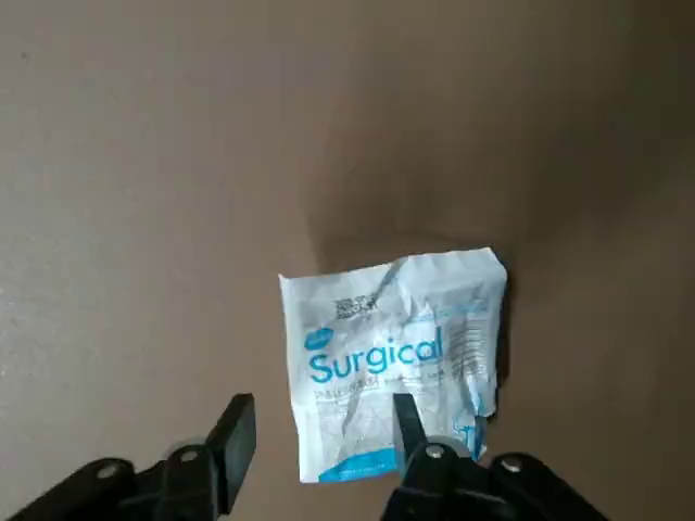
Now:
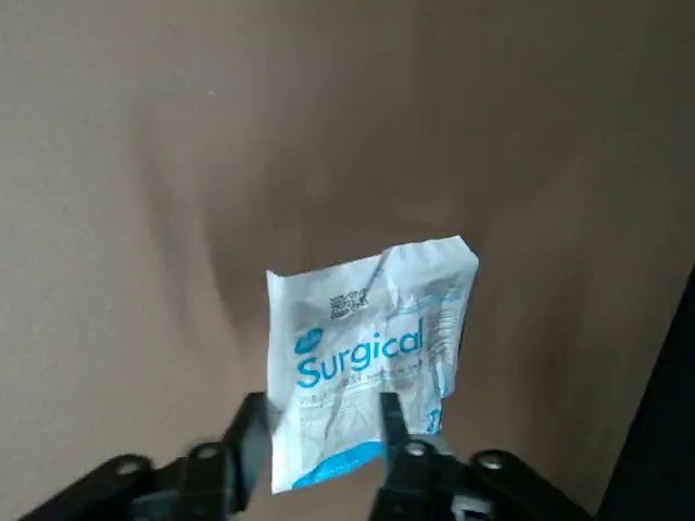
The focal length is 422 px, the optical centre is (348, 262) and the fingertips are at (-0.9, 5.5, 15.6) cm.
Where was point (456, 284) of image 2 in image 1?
[481, 296]
